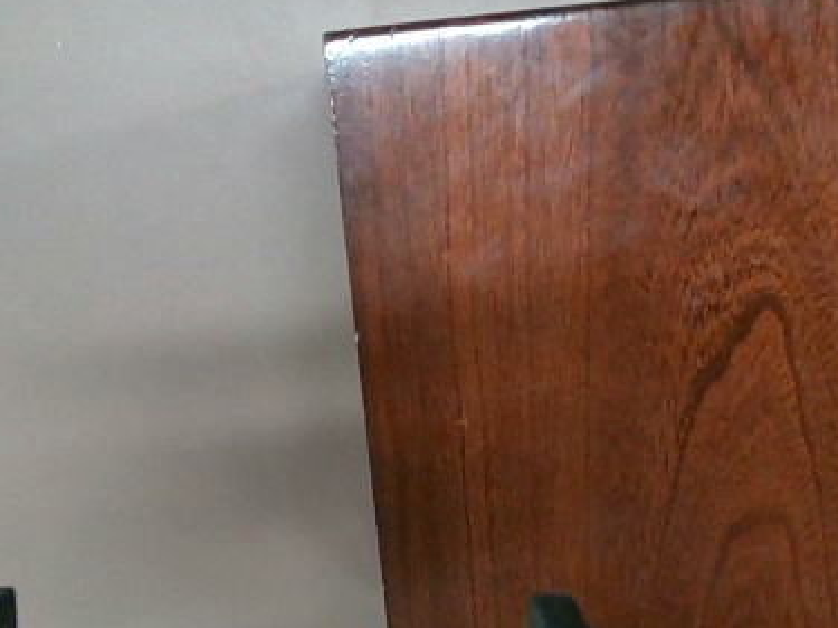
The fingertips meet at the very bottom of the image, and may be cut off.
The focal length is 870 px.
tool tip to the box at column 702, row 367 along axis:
17.1 cm
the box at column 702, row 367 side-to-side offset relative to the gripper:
right 15.5 cm
